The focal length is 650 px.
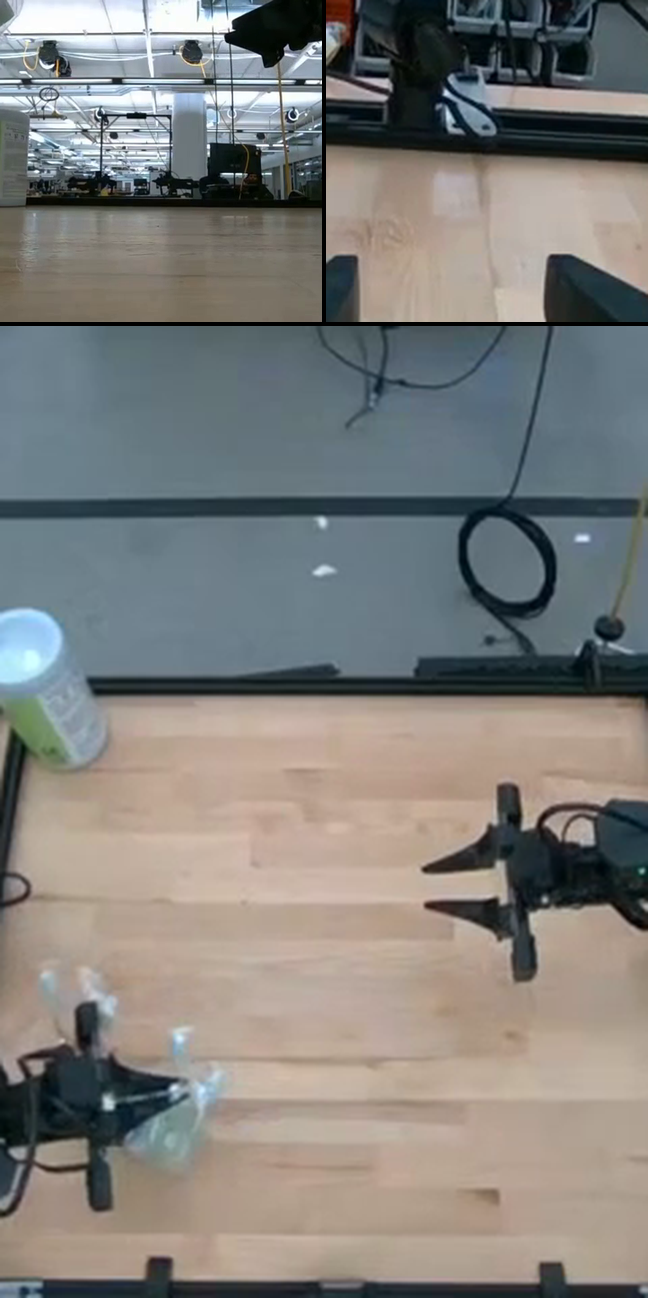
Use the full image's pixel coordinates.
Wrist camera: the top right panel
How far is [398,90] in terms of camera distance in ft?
2.117

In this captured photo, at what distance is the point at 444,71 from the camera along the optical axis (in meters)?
0.632

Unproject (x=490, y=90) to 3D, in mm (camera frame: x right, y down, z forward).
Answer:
(2, -85, 798)

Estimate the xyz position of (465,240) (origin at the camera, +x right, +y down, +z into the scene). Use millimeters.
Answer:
(-20, 65, 528)

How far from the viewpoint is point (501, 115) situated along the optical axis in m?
0.705

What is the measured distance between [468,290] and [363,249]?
0.092m

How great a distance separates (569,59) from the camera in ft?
7.828

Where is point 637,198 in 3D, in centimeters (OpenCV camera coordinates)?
(13.5, 3.5, 62.1)

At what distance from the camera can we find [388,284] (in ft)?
1.532

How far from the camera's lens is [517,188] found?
0.613 m

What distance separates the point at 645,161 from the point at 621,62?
2.711 m

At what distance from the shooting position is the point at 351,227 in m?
0.524

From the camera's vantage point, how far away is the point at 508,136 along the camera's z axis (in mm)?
664

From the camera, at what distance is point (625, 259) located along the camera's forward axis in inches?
21.08
